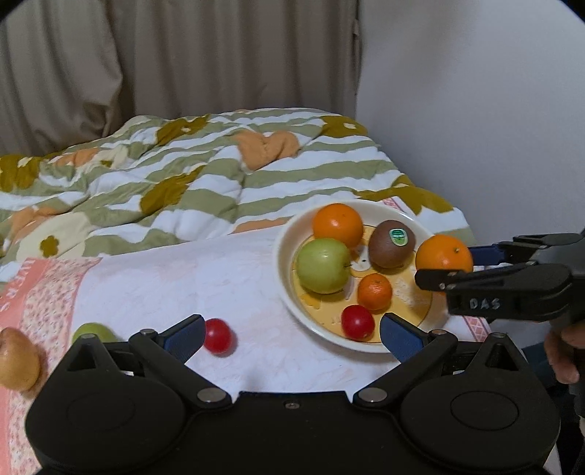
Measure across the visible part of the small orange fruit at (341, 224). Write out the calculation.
Actual size ≈ 5.7 cm
Opposite edges: (314, 216), (363, 231)
Size in the image = √((363 − 314)² + (231 − 216)²) = 51 px
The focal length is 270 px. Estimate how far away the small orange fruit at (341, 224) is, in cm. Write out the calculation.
Distance = focal length × actual size ÷ size in the image = 270 × 5.7 ÷ 51 = 30.2 cm
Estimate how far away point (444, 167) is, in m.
0.782
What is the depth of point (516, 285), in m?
0.115
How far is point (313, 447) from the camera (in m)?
0.045
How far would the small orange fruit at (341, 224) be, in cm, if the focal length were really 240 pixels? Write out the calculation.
Distance = focal length × actual size ÷ size in the image = 240 × 5.7 ÷ 51 = 26.8 cm
